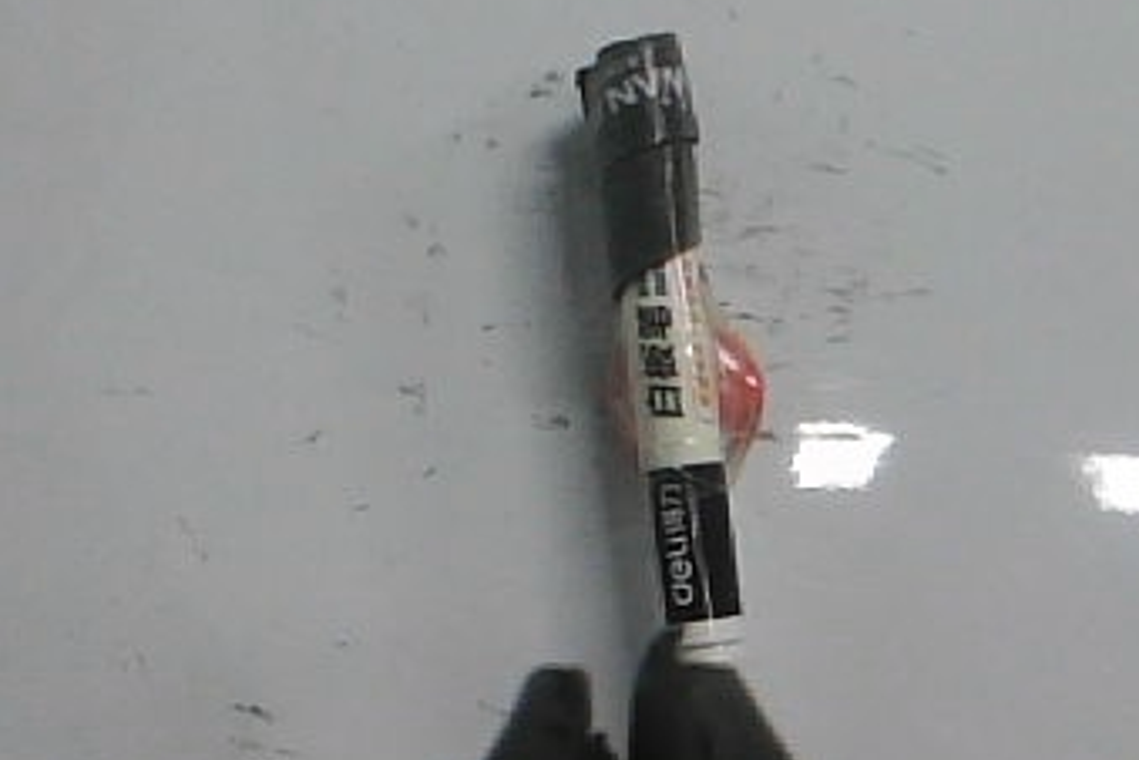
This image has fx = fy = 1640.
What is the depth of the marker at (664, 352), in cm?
29.7
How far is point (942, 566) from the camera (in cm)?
31.6
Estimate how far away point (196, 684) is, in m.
0.317
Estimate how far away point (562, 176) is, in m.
0.324
